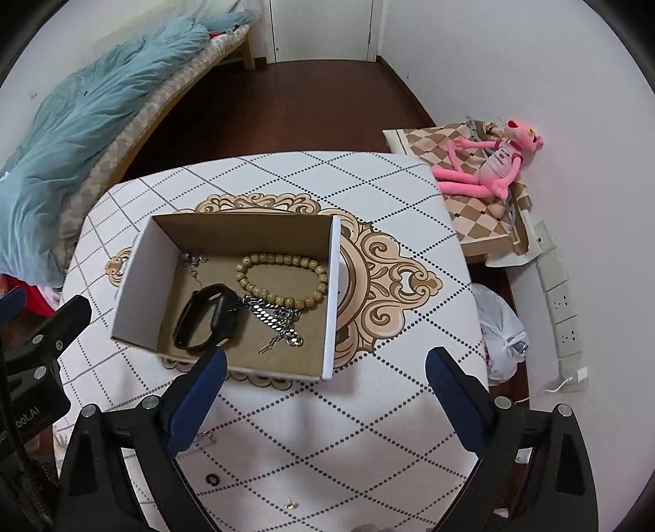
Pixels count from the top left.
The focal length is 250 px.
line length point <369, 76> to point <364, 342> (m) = 1.937
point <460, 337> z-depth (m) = 0.216
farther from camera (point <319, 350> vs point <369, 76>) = point <369, 76>
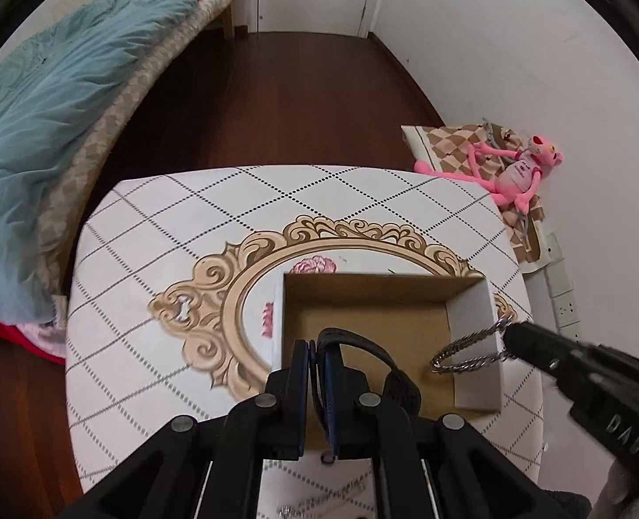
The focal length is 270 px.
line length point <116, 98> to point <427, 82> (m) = 1.331
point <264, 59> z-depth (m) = 1.250
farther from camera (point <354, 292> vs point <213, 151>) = point <213, 151>
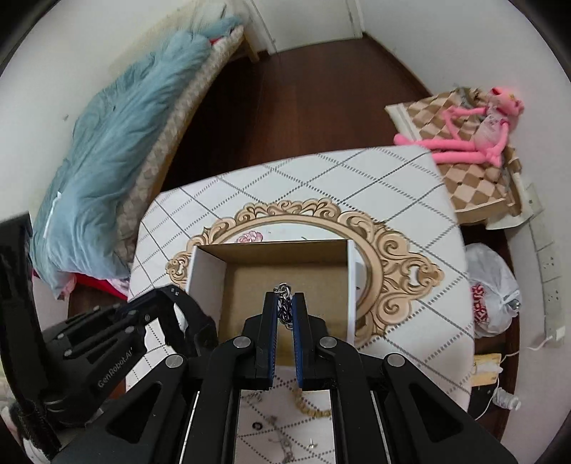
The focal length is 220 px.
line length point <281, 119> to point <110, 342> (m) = 1.213
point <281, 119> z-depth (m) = 1.059
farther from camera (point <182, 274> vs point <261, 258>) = point <182, 274>
